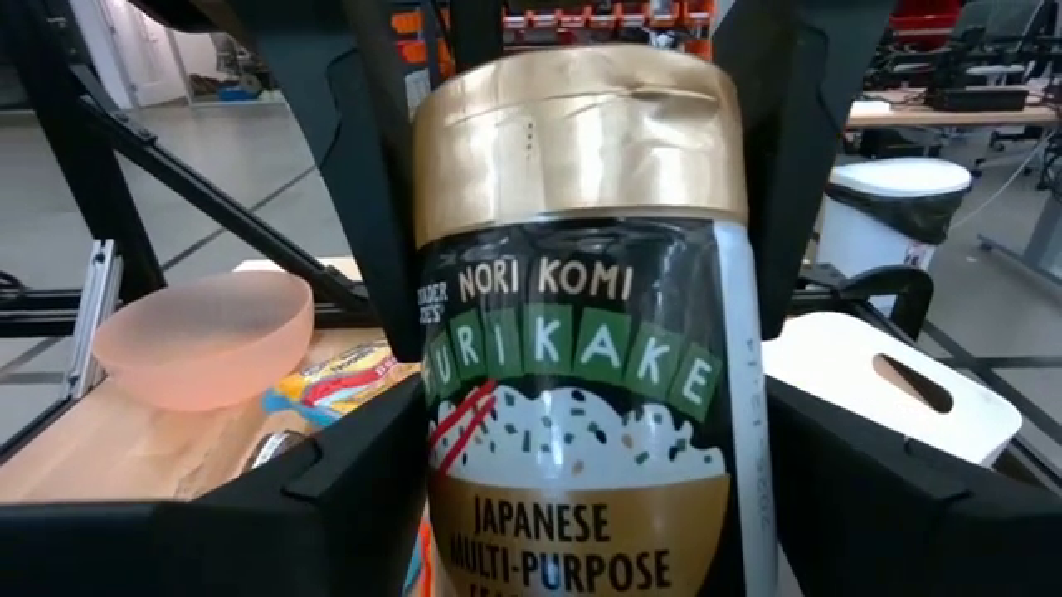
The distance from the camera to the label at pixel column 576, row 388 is 2.8 inches.
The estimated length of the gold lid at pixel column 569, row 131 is 2.1 inches.
